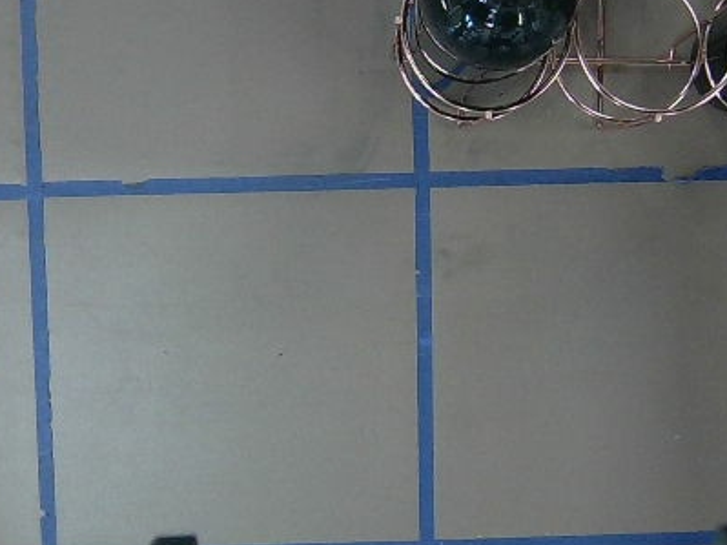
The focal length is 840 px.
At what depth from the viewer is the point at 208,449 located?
1.812ft

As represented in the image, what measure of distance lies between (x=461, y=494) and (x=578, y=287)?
0.154 m

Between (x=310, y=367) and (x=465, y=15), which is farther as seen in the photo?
(x=310, y=367)

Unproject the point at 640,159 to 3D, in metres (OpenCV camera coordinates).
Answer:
(0.176, -0.072, 0.527)

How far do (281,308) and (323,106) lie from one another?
13.1 cm

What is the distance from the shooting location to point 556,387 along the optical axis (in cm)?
54.3

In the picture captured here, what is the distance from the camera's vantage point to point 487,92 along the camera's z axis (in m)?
0.463

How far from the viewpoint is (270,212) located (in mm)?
535

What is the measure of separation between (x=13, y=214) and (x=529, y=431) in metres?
0.356

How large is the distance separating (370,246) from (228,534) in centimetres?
20.9

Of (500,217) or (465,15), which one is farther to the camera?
(500,217)

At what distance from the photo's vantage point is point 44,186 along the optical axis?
1.760 feet

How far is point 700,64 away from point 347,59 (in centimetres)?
21.1

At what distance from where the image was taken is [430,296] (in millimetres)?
539

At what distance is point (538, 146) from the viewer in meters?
0.527

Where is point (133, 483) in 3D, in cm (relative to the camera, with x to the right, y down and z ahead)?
(-14.8, 13.6, 55.6)

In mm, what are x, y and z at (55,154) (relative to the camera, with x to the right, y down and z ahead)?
(-193, -75, 534)

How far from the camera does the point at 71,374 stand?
54.9 centimetres

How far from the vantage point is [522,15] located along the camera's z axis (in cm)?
34.7

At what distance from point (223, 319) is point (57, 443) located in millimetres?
134

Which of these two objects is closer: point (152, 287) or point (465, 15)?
point (465, 15)
